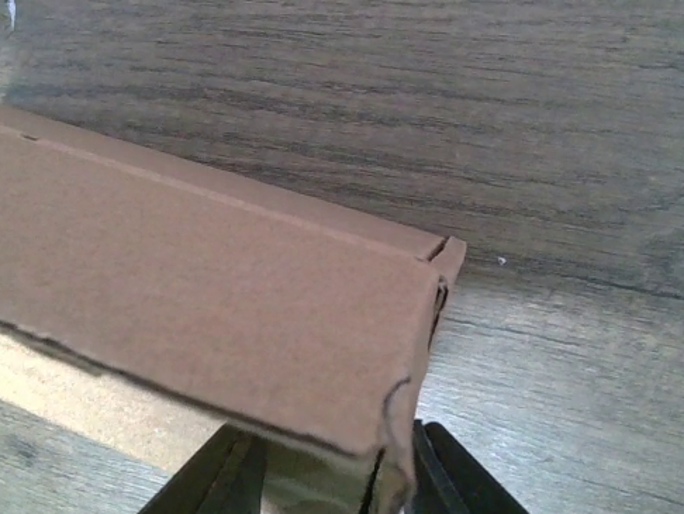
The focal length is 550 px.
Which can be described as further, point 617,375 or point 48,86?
point 48,86

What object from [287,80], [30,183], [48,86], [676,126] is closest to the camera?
[30,183]

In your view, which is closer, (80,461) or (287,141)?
(287,141)

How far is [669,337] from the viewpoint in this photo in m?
0.165

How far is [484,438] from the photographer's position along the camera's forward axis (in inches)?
7.04

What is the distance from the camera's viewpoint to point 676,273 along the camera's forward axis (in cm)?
16.3

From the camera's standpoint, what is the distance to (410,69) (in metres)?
0.175

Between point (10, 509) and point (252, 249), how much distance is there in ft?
0.658

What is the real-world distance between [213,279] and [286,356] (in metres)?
0.021

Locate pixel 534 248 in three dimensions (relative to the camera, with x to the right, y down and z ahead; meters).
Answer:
(0.059, -0.003, 0.171)

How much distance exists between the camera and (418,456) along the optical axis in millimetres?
84

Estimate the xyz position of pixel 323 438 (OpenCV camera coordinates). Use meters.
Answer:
(-0.003, 0.026, 0.080)

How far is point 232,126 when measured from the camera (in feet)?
0.621

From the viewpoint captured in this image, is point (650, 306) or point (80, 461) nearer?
point (650, 306)

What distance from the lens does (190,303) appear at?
0.311 ft

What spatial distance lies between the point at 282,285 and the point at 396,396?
2.9 cm

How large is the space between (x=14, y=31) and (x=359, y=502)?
21.7 cm

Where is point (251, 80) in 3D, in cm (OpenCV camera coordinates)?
(-3.1, -6.0, 18.7)

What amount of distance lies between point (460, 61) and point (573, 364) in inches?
3.93

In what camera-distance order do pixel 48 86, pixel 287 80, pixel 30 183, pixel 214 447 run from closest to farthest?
1. pixel 214 447
2. pixel 30 183
3. pixel 287 80
4. pixel 48 86

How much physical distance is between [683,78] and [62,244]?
0.168 meters

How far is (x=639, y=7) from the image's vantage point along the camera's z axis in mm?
160

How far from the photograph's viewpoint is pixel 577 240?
0.552 feet
